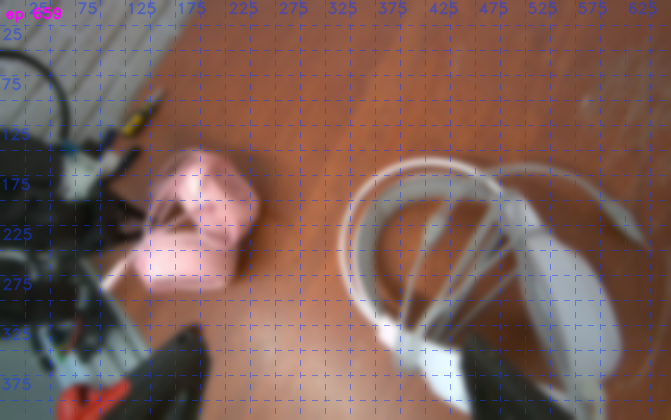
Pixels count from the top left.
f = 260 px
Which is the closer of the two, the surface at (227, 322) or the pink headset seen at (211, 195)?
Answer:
The pink headset seen at (211, 195).
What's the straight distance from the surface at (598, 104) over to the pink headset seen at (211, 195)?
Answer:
42.4 cm.
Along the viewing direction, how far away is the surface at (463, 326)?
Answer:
26.3 cm.
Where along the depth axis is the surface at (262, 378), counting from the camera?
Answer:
31.6 cm.
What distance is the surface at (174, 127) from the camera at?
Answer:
50.4 cm.
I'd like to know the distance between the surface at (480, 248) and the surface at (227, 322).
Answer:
31.4 cm.
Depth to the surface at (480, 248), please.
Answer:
27.2 cm.
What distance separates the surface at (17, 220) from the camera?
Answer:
27.3 cm.
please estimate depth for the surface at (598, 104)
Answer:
27.4 cm.
